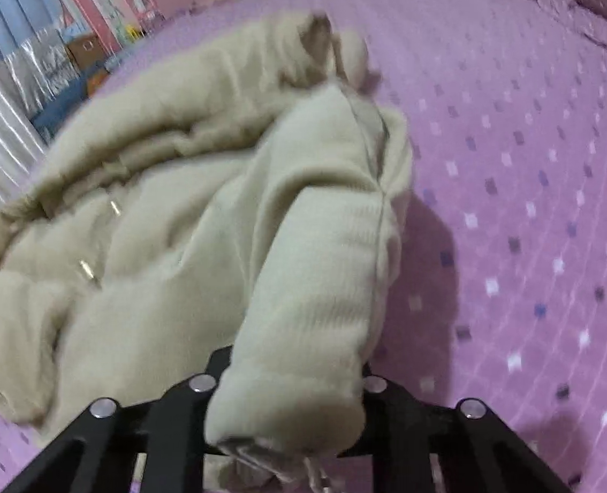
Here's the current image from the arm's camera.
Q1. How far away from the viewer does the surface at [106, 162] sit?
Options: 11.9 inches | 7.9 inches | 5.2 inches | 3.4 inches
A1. 11.9 inches

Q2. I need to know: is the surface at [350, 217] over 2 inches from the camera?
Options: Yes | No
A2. Yes

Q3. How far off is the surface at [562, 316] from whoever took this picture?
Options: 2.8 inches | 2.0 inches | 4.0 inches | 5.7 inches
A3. 5.7 inches

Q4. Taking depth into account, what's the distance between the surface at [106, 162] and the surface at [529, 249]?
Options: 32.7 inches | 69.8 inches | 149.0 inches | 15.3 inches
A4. 15.3 inches

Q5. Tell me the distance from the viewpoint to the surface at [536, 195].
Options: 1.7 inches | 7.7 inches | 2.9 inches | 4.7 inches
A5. 7.7 inches

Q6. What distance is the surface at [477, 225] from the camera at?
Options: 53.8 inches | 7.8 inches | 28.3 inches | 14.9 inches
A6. 7.8 inches

